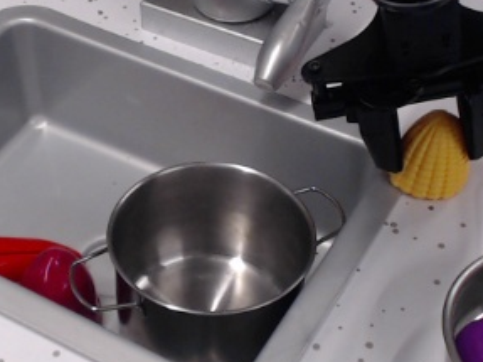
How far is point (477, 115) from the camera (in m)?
0.443
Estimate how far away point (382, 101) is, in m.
0.441
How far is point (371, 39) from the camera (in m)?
0.442
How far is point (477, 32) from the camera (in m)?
0.430
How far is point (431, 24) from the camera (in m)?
0.406
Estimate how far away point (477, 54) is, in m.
0.422
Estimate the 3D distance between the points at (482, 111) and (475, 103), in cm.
0.7
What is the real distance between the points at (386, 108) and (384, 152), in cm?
2.9
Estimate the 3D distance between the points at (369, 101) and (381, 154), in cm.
3.3
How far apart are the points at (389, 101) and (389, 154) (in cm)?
2.6
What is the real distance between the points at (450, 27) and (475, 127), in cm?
6.0
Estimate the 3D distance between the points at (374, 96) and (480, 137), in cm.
5.5
